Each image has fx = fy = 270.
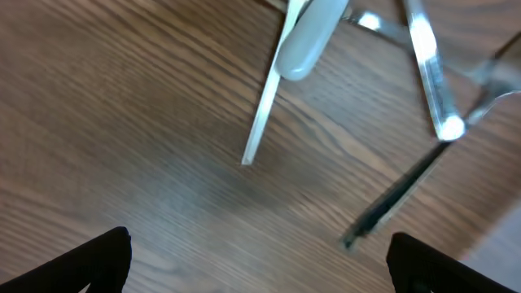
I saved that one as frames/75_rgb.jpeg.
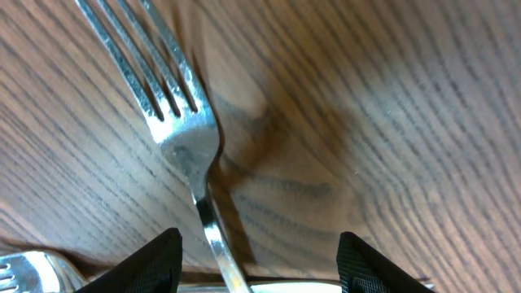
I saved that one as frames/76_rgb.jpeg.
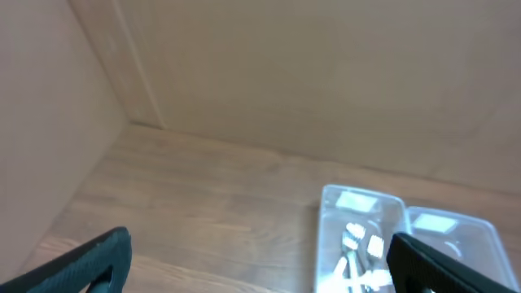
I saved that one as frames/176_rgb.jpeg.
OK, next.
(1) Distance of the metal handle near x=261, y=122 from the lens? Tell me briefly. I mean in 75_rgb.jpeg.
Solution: Roughly 7.1 inches.
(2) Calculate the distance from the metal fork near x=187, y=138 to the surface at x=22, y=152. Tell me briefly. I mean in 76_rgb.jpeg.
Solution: It's about 2.9 inches.
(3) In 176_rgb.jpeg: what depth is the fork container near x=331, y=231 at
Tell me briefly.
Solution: Somewhere near 25.8 inches.
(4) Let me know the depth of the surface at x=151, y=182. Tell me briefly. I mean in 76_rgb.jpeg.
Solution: Close to 4.3 inches.
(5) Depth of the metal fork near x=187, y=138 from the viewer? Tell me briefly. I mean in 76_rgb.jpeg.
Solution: I'd estimate 3.9 inches.
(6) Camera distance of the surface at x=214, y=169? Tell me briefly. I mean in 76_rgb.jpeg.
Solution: That's 4.1 inches.
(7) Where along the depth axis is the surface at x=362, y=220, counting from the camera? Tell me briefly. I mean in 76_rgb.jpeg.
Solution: Approximately 4.2 inches.
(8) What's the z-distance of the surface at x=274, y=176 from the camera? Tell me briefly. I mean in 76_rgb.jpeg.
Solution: Roughly 4.0 inches from the viewpoint.
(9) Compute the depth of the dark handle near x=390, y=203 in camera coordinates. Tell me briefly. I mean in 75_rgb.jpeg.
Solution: Estimated at 7.7 inches.
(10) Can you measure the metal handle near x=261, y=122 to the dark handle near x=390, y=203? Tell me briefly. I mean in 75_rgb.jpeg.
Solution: 4.5 inches
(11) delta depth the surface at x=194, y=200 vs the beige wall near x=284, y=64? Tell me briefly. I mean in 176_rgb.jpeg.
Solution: Just about 4.6 inches.
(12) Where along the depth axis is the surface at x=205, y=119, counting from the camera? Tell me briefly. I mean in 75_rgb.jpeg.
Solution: Maybe 7.1 inches.
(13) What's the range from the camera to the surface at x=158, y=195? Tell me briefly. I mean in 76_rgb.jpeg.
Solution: The surface at x=158, y=195 sits about 4.3 inches away.
